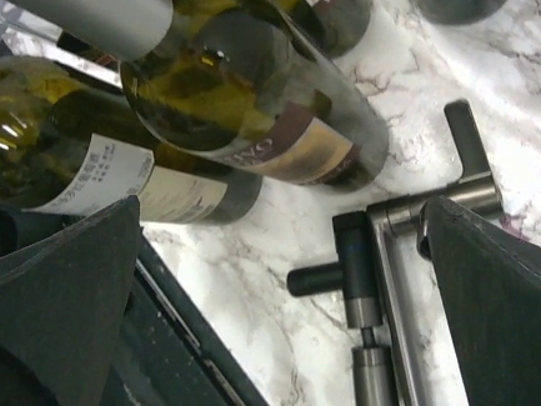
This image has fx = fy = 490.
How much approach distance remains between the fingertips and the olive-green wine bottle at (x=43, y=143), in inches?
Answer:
2.3 inches
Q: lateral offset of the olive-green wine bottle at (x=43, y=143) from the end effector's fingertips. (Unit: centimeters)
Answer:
Left by 10.7 centimeters
